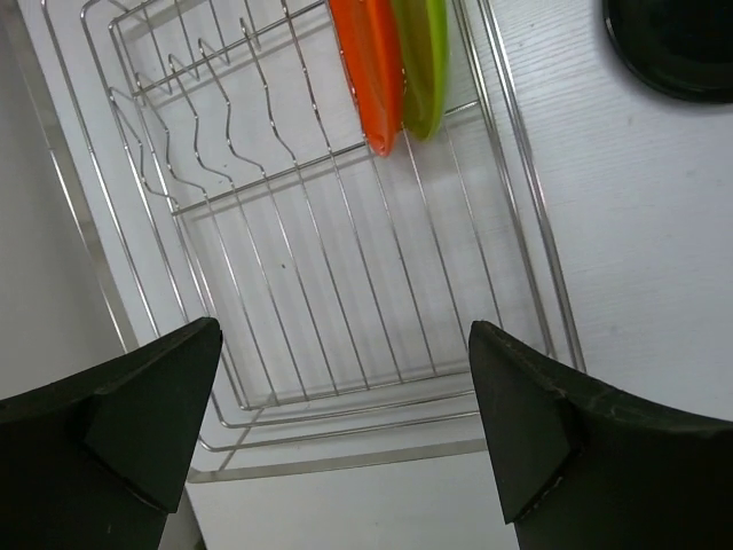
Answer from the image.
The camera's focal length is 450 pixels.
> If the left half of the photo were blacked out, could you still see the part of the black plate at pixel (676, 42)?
Yes.
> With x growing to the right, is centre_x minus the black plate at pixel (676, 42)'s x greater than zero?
No.
